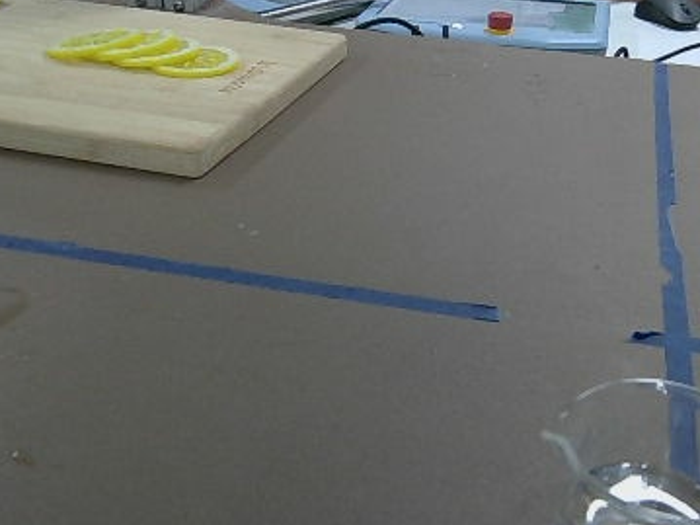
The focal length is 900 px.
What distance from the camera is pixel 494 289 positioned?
38.1cm

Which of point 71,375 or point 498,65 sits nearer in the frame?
point 71,375

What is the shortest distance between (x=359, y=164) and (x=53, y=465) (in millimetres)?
252

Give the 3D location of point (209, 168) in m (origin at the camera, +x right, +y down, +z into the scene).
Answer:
(-0.072, -0.049, 0.479)

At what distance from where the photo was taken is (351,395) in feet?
1.047

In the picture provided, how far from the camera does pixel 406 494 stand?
276 mm

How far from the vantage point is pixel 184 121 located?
498 mm

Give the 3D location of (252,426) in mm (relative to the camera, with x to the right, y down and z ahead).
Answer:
(-31, 53, 305)

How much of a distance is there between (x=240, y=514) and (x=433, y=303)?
0.433 ft

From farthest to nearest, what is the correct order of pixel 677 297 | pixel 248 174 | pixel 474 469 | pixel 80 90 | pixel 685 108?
pixel 685 108 > pixel 80 90 > pixel 248 174 > pixel 677 297 > pixel 474 469

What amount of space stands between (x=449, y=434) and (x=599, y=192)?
8.51 inches

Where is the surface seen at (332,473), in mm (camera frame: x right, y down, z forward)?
(-5, 65, 285)

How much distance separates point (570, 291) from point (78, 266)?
208mm

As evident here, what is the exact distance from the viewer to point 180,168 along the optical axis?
1.551 ft

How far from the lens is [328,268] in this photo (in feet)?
1.296

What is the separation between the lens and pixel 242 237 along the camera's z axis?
16.51 inches

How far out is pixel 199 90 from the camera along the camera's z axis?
1.773ft

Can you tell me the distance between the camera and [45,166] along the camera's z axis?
48.3cm

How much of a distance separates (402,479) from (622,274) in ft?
0.540

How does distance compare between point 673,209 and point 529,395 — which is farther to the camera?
point 673,209

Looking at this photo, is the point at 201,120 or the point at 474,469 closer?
the point at 474,469

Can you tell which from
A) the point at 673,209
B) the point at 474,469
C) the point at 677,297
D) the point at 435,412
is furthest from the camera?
the point at 673,209

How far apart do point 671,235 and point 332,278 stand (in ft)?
0.554
